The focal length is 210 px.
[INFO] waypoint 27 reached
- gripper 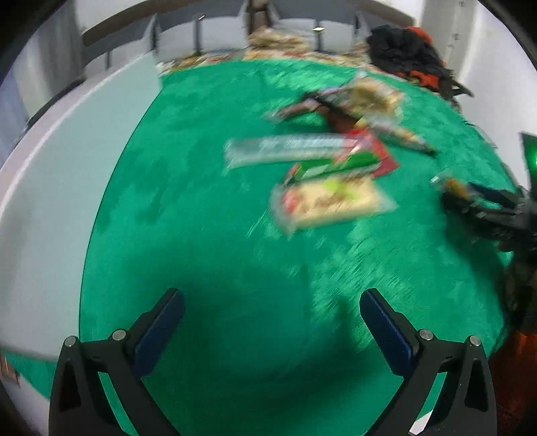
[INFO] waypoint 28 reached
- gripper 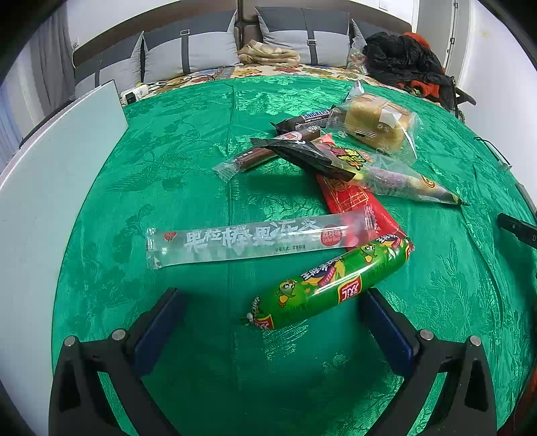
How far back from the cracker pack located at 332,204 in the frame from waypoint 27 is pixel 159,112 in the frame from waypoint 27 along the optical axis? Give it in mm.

120

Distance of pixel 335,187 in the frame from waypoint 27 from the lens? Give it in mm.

151

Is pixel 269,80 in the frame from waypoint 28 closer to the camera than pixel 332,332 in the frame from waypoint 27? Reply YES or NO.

NO

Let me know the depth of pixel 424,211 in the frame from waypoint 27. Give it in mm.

164

